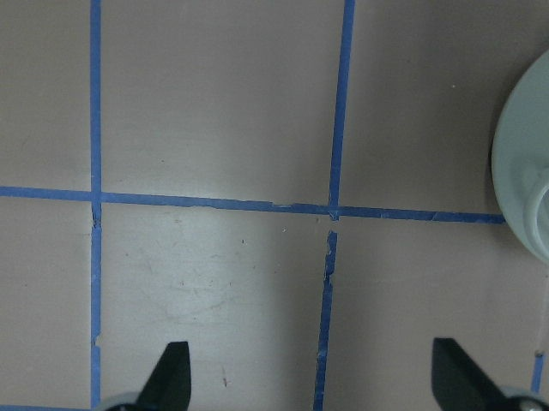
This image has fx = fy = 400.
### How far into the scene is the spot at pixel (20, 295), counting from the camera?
It's 41.3 centimetres away.

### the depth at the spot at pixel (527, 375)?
Estimated at 43.6 centimetres.

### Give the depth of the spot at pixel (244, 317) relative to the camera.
Roughly 42.1 centimetres.

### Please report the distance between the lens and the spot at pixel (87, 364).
The depth is 42.4 centimetres.

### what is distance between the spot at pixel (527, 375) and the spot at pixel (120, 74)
Estimated: 53.4 centimetres.

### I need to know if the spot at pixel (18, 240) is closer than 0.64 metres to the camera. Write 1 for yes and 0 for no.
1

